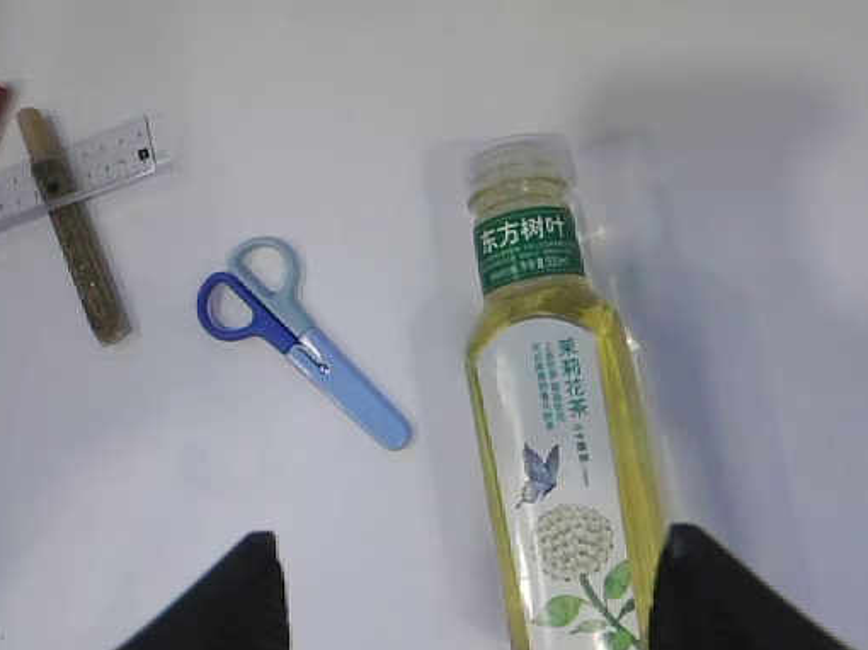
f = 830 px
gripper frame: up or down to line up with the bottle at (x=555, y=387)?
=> To aim directly at the bottle at (x=555, y=387), the end effector must shift, in its own frame, down.
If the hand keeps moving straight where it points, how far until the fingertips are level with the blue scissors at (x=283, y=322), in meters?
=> Looks like 0.258 m.
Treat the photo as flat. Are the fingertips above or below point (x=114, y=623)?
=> The fingertips appear above point (x=114, y=623) in the photo.
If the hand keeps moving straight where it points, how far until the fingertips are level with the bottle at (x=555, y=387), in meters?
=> Looks like 0.162 m.
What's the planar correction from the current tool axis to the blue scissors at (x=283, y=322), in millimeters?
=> You'd move 78 mm to the left and 61 mm down.
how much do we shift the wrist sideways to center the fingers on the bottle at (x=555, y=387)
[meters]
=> Around 0.034 m to the right.
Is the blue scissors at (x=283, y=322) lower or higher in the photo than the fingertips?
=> The blue scissors at (x=283, y=322) is higher in the photo.
